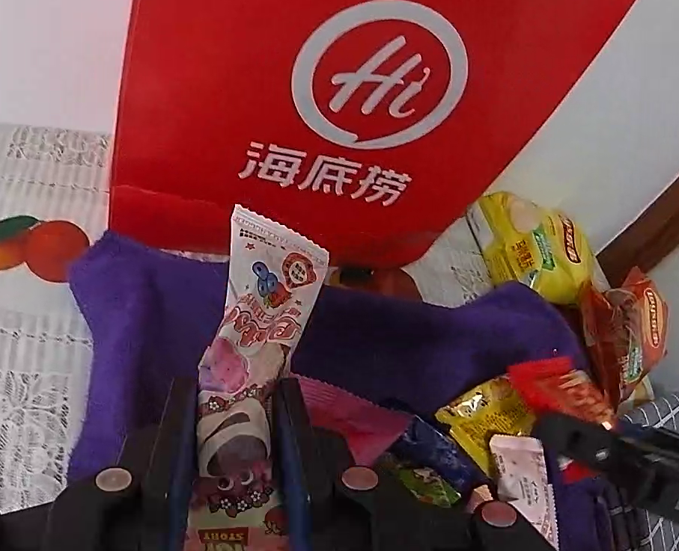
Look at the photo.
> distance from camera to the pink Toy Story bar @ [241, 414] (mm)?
Approximately 105 millimetres.
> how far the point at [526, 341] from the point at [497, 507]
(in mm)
Best guess: 288 millimetres.
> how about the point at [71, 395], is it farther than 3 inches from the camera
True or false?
True
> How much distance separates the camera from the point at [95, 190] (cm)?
27.6 centimetres, roughly.
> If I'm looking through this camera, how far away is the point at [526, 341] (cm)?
The point at [526, 341] sits about 33.9 centimetres away.
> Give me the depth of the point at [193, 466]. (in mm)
93 millimetres or so.
